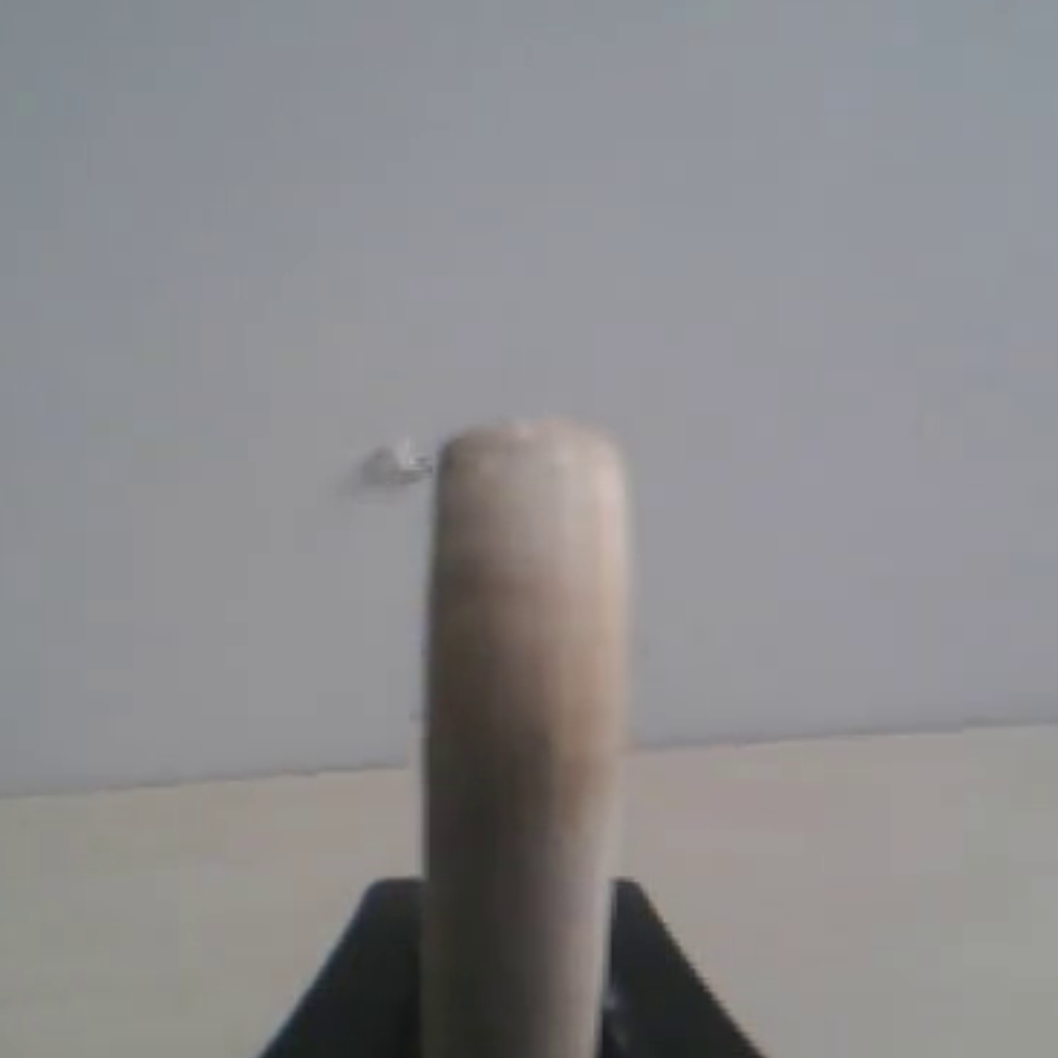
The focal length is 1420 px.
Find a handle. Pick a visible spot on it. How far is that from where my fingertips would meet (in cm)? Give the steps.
Where the fingertips would meet: at (491, 970), depth ≈ 12.0 cm
Handle: at (531, 543), depth ≈ 7.2 cm
Ahead = object depth − fingertip depth = 7.2 − 12.0 = -4.8 cm
Right of the fingertips ≈ 0.2 cm
Down from the fingertips ≈ -3.4 cm
Total distance = √(ahead² + right² + down²) = √((-4.8)² + 0.2² + (-3.4)²) = 5.9 cm
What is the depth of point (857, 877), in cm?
47.1
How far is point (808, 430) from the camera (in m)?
0.471
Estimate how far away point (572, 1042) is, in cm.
8.2
